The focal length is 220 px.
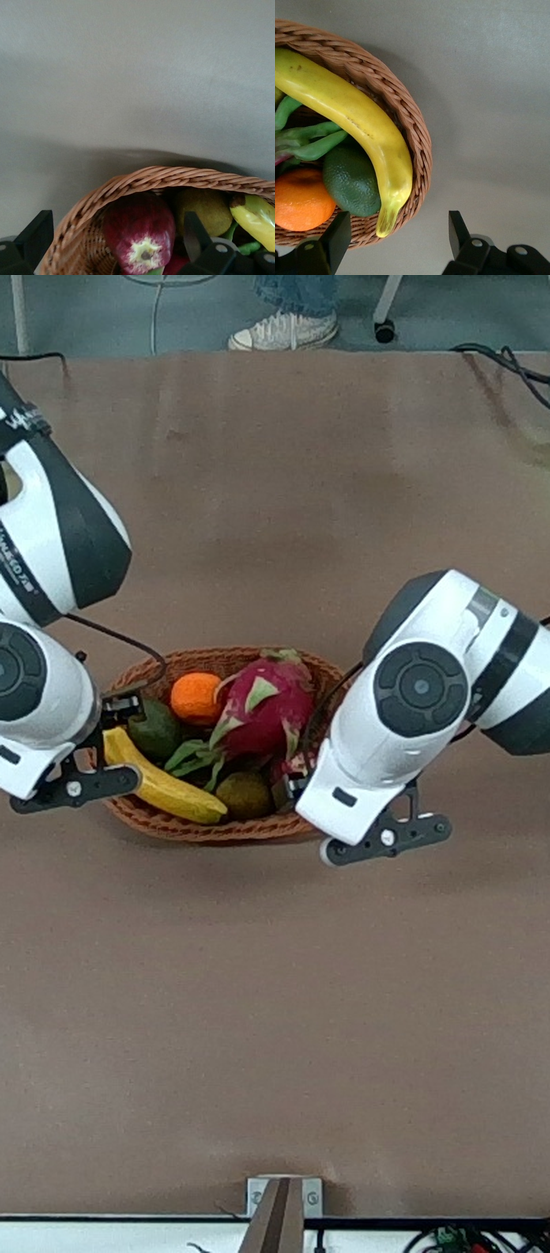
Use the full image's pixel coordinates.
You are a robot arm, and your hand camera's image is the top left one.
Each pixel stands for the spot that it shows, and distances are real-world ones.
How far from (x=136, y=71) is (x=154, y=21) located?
0.165 ft

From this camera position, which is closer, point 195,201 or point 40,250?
point 40,250

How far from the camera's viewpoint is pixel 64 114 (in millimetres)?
234

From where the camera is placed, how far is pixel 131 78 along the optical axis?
23.2cm

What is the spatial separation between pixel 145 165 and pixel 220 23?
17.0cm

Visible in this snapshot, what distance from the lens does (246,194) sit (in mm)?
232

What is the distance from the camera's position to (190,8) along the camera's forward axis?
220 mm

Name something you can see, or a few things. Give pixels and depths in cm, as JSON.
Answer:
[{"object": "apple", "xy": [139, 240], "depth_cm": 18.5}]

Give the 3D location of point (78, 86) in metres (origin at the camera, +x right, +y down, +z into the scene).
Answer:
(-0.061, -0.053, 0.228)

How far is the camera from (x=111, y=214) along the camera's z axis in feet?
0.686

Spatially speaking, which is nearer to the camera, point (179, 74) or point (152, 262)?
point (152, 262)

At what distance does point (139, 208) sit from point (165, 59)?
151mm

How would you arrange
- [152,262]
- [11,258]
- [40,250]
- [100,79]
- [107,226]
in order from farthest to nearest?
[100,79]
[107,226]
[152,262]
[40,250]
[11,258]

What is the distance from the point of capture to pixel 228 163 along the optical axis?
271 millimetres

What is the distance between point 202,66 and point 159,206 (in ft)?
0.497

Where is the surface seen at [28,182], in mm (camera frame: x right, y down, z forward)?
(-125, 51, 249)

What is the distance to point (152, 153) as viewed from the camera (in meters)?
0.256

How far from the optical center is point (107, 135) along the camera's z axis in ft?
0.804
